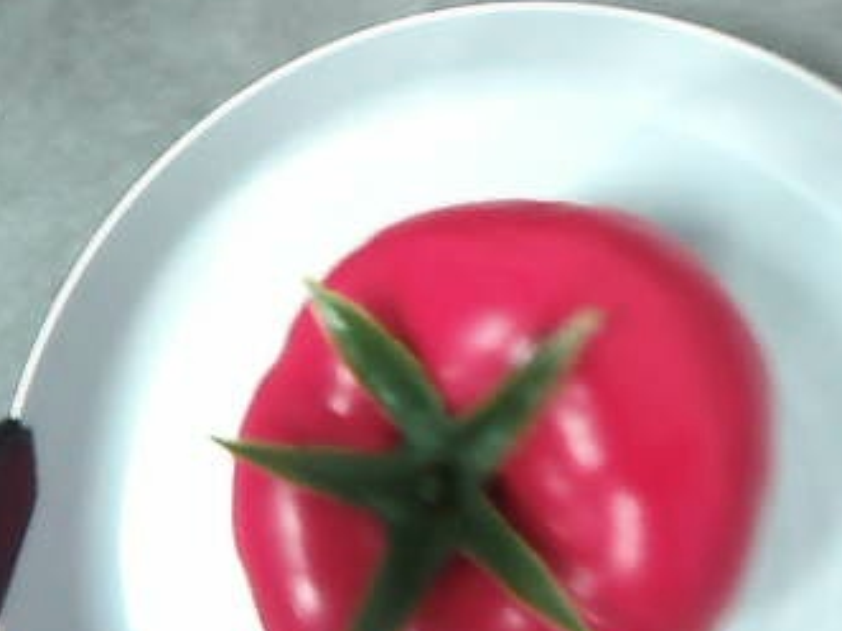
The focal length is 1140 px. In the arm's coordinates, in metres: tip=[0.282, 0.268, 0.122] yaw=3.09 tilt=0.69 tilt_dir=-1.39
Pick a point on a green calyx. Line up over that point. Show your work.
Green calyx: pixel (426, 484)
Where the gripper would land: (494, 464)
Error right in the image ≈ -0.009 m
Error up in the image ≈ -0.002 m
Image right, in the arm's axes = (cos(yaw), sin(yaw)) = (cos(3.09), sin(3.09)) = (-0.999, 0.052)
Image up, in the arm's axes = (-sin(yaw), cos(yaw)) = (-0.052, -0.999)
Move = error right * image right + error up * image up = -0.009 * (-0.999, 0.052) + (-0.002) * (-0.052, -0.999) = (0.009, 0.002) m
New position = tip + move = (0.282, 0.268) + (0.009, 0.002) = (0.291, 0.270) m
Length of the move = sqrt(0.009^2 + 0.002^2) = 0.009 m
Lined up already (within 0.02 m)? 0.009 < 0.02, so yes
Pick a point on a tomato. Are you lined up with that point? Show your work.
Tomato: pixel (619, 492)
Where the gripper would land: (494, 464)
Error right in the image ≈ 0.015 m
Error up in the image ≈ -0.003 m
Image right, in the arm's axes = (cos(yaw), sin(yaw)) = (cos(3.09), sin(3.09)) = (-0.999, 0.052)
Image up, in the arm's axes = (-sin(yaw), cos(yaw)) = (-0.052, -0.999)
Move = error right * image right + error up * image up = 0.015 * (-0.999, 0.052) + (-0.003) * (-0.052, -0.999) = (-0.015, 0.004) m
New position = tip + move = (0.282, 0.268) + (-0.015, 0.004) = (0.267, 0.272) m
Length of the move = sqrt((-0.015)^2 + 0.004^2) = 0.016 m
Lined up (within 0.02 m)? 0.016 < 0.02, so yes
